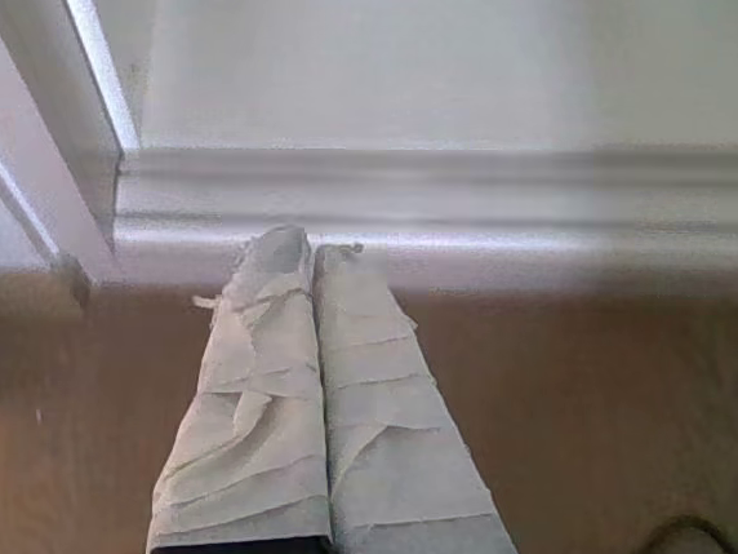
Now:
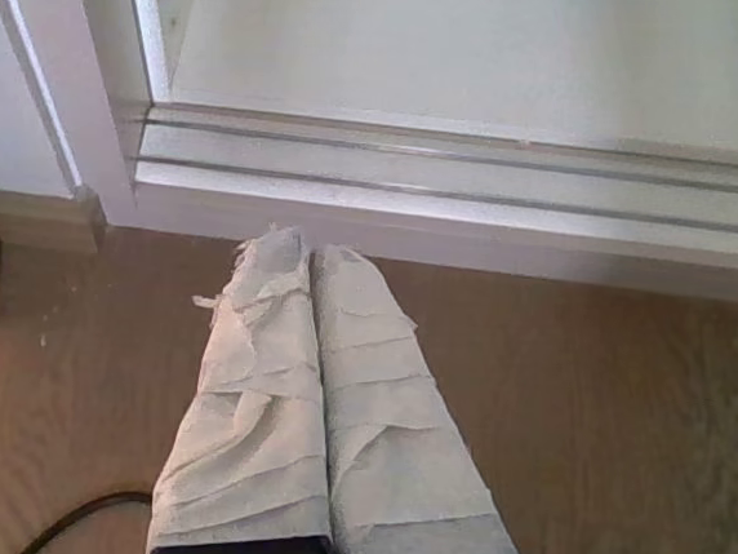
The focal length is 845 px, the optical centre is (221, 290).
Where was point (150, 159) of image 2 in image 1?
[127, 215]
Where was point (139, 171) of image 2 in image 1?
[117, 228]
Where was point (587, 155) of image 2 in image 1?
[577, 166]
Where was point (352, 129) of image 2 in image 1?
[332, 161]
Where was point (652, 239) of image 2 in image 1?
[652, 248]
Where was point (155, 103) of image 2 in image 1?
[125, 155]
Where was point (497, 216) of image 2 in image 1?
[490, 240]
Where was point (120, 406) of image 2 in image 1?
[123, 475]
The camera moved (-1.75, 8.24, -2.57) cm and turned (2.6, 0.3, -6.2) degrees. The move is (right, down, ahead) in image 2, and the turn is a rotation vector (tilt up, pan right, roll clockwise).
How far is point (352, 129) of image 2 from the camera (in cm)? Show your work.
In image 1: (332, 161)
Lens distortion: small
Without the rotation = (332, 161) rotated by (-2.6, -0.3, 6.2) degrees = (338, 212)
Disparity in y = 212 - 129 = 83 px
Pixels from centre = 212 - 290 = -78 px
Depth = (focal length · move down - pixels from centre · move ahead) / disparity = (845 · 8.24 - (-78) · (-2.57)) / 83 = (6962.8 - 200.46) / 83 = 6762.34 / 83 = 81.5 cm
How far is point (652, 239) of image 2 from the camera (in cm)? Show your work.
In image 1: (652, 248)
Lens distortion: small
Without the rotation = (652, 248) rotated by (-2.6, -0.3, 6.2) degrees = (646, 333)
Disparity in y = 333 - 239 = 94 px
Pixels from centre = 333 - 290 = 43 px
Depth = (focal length · move down - pixels from centre · move ahead) / disparity = (845 · 8.24 - 43 · (-2.57)) / 94 = (6962.8 - (-110.51)) / 94 = 7073.31 / 94 = 75.2 cm
